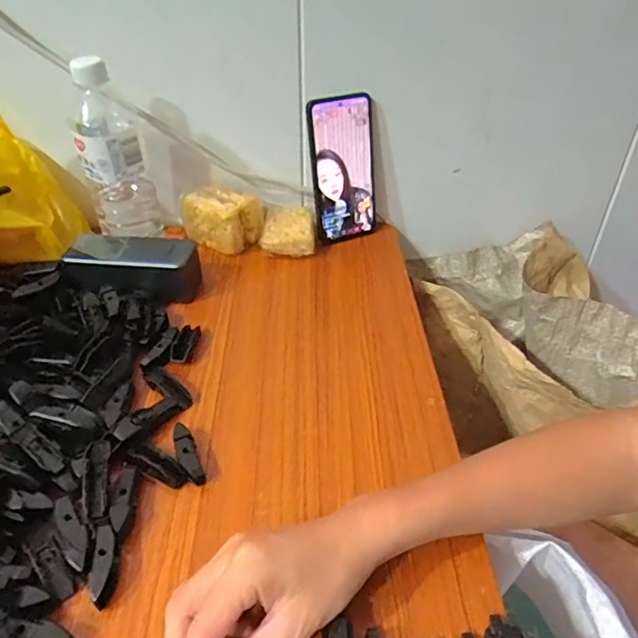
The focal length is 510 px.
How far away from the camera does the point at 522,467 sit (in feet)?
1.07

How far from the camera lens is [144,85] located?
61.3 cm

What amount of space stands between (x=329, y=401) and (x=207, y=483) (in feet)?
0.40

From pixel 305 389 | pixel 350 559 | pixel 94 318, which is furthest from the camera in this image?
pixel 94 318

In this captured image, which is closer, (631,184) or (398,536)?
(398,536)

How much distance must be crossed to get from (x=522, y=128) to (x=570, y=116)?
5.0cm

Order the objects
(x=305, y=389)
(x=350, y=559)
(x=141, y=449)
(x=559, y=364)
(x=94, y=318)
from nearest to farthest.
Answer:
(x=350, y=559) → (x=141, y=449) → (x=305, y=389) → (x=94, y=318) → (x=559, y=364)

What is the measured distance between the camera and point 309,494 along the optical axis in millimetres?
370

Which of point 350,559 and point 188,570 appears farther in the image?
point 188,570

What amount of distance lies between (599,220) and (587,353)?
0.728ft

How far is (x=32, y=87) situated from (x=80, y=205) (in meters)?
0.14

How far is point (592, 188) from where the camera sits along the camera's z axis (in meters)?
0.63

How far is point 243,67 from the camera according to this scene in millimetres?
599

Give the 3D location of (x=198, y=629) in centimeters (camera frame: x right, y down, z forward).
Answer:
(-5.9, 15.2, 25.2)

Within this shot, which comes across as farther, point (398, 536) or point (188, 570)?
point (188, 570)

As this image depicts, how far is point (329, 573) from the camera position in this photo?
276 mm

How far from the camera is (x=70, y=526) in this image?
0.33m

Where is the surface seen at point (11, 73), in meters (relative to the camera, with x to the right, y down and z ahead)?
(-0.329, -0.262, 0.551)

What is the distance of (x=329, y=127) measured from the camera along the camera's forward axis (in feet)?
1.91

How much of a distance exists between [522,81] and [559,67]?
0.128 ft

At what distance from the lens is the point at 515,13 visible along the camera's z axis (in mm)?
336

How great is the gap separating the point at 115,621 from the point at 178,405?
0.538 ft

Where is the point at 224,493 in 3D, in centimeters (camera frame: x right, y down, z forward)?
(-6.8, 12.6, 37.1)
